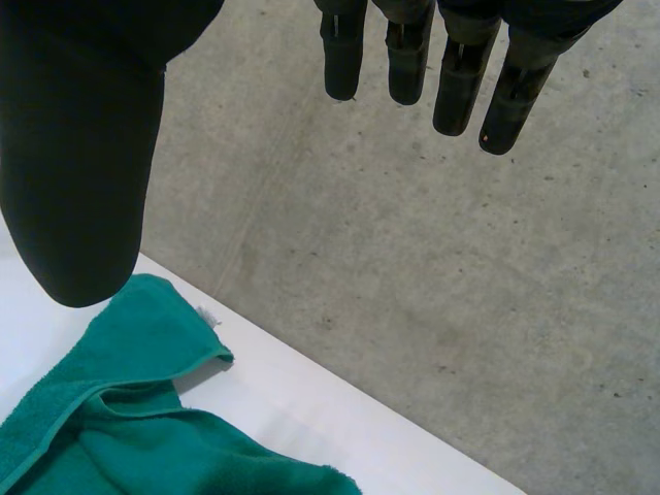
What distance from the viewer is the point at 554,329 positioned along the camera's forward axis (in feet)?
2.02

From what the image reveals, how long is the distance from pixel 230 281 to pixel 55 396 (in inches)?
16.33

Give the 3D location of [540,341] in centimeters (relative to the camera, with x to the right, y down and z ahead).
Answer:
(33.1, 15.1, 62.2)

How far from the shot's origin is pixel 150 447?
34.3cm

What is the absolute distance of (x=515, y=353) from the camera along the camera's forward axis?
2.078ft

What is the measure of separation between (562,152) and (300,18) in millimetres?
465

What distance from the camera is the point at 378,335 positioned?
68.6 cm

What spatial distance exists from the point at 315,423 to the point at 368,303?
209 mm

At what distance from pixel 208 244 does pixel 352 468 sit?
17.55 inches

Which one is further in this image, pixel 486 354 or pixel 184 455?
pixel 486 354

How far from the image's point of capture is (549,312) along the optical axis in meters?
0.61

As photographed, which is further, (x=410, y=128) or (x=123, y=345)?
(x=410, y=128)

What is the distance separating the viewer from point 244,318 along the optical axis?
74.5 cm

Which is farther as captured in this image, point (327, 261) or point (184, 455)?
point (327, 261)

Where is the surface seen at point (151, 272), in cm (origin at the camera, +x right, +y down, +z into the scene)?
(-32.0, 5.2, 73.9)

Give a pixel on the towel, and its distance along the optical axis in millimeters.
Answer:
(135,423), 356 millimeters

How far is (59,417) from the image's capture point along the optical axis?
32.2 cm

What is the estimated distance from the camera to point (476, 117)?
24.23 inches
